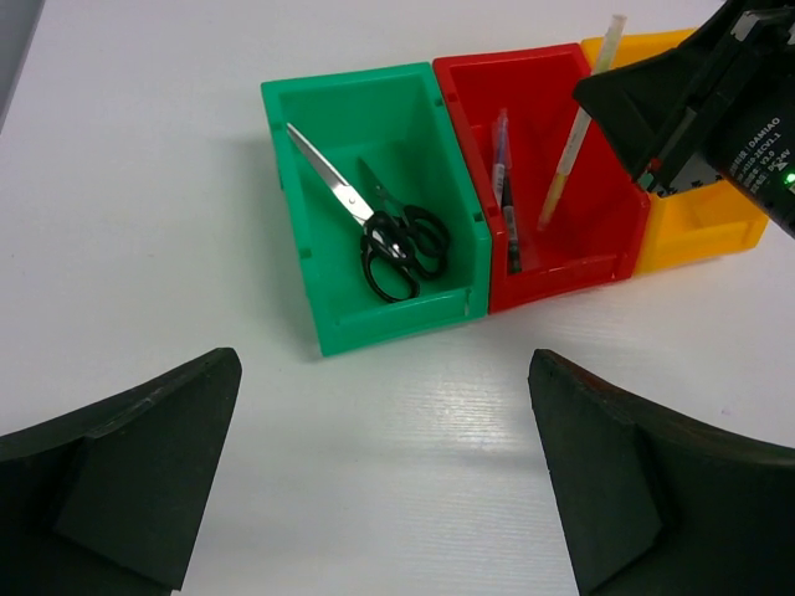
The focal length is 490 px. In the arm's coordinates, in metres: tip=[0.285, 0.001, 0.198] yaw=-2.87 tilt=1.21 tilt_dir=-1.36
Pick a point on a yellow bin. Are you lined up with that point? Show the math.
Yellow bin: at (708, 222)
Going straight down, the gripper lands at: (355, 415)
Offset right in the image ≈ 0.287 m
Offset up in the image ≈ 0.155 m
Image right, in the arm's axes = (cos(yaw), sin(yaw)) = (cos(-2.87), sin(-2.87)) = (-0.963, -0.268)
Image up, in the arm's axes = (-sin(yaw), cos(yaw)) = (0.268, -0.963)
Move = offset right * image right + offset up * image up = 0.287 * (-0.963, -0.268) + 0.155 * (0.268, -0.963) = (-0.235, -0.226) m
New position = tip + move = (0.285, 0.001) + (-0.235, -0.226) = (0.050, -0.225) m
Length of the move = sqrt((-0.235)^2 + (-0.226)^2) = 0.326 m
Lined up (within 0.02 m)? 0.326 >= 0.02, so no
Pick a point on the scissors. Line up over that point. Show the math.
Scissors: at (401, 232)
Going straight down, the gripper lands at: (355, 415)
Offset right in the image ≈ 0.029 m
Offset up in the image ≈ 0.122 m
Image right, in the arm's axes = (cos(yaw), sin(yaw)) = (cos(-2.87), sin(-2.87)) = (-0.963, -0.268)
Image up, in the arm's axes = (-sin(yaw), cos(yaw)) = (0.268, -0.963)
Move = offset right * image right + offset up * image up = 0.029 * (-0.963, -0.268) + 0.122 * (0.268, -0.963) = (0.005, -0.125) m
New position = tip + move = (0.285, 0.001) + (0.005, -0.125) = (0.290, -0.124) m
Length of the move = sqrt(0.005^2 + (-0.125)^2) = 0.125 m
Lined up already (within 0.02 m)? 0.125 >= 0.02, so no
